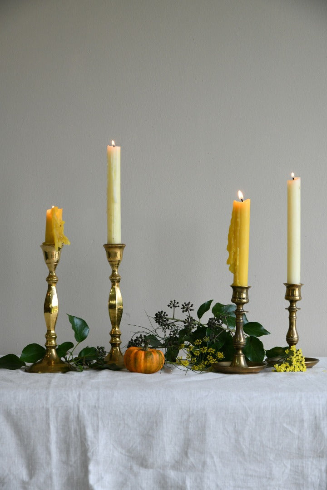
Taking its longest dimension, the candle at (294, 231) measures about 7.8in.
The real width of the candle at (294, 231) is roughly 0.9in.
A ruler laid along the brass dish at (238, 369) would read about 3.3in.
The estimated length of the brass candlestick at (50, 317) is 8.6in.
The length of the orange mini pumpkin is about 2.6in.
